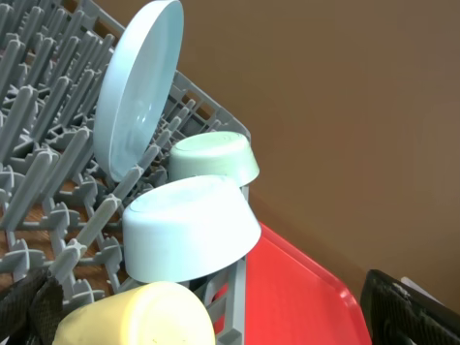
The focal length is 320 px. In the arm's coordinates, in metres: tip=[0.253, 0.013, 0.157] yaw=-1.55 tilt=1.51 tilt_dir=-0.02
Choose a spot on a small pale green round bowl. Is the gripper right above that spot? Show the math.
Small pale green round bowl: pixel (214, 153)
Going straight down, the gripper lands: below the image
Error right in the image ≈ 0.052 m
Error up in the image ≈ 0.253 m
Image right, in the arm's axes = (cos(yaw), sin(yaw)) = (cos(-1.55), sin(-1.55)) = (0.021, -1.000)
Image up, in the arm's axes = (-sin(yaw), cos(yaw)) = (1.000, 0.021)
Move = error right * image right + error up * image up = 0.052 * (0.021, -1.000) + 0.253 * (1.000, 0.021) = (0.254, -0.047) m
Goal = tip + move = (0.253, 0.013) + (0.254, -0.047) = (0.507, -0.034) m
Length of the move = sqrt(0.254^2 + (-0.047)^2) = 0.258 m
Lined up (within 0.02 m)? 0.258 >= 0.02, so no
